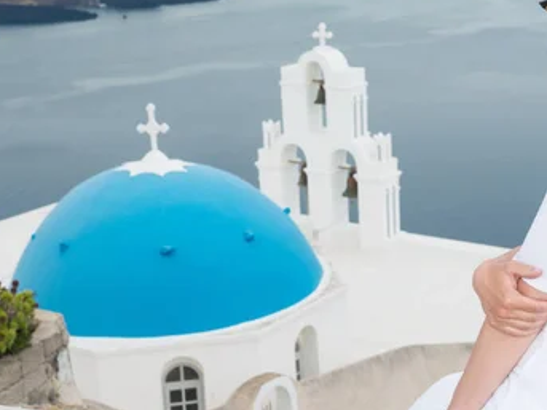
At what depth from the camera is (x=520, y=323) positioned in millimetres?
2518

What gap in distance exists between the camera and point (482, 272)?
2640 millimetres

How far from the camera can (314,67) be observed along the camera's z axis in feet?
63.0

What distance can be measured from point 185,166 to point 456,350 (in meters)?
4.49

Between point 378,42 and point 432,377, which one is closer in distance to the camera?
point 432,377

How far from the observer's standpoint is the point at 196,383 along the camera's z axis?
1315 centimetres

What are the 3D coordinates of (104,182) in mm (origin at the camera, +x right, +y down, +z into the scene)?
(-2166, -285, 13958)

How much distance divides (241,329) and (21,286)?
3019 millimetres

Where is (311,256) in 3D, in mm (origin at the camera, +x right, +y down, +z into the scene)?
(520, 693, 14581)

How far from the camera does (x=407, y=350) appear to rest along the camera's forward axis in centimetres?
1477

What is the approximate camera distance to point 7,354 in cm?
840

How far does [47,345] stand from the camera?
28.7 ft

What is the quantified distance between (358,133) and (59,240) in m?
7.48

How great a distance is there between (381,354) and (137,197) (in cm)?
393

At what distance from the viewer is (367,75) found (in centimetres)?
6352

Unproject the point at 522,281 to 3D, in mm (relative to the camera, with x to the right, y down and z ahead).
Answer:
(587, 181, 2504)

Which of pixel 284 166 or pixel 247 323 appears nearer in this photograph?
pixel 247 323

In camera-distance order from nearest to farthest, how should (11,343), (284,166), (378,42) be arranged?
(11,343) → (284,166) → (378,42)

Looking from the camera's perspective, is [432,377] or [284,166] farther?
[284,166]

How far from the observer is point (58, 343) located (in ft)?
29.3

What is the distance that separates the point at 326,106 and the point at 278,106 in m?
41.3

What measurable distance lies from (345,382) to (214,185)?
3.10 m

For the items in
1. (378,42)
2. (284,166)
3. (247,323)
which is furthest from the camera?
(378,42)
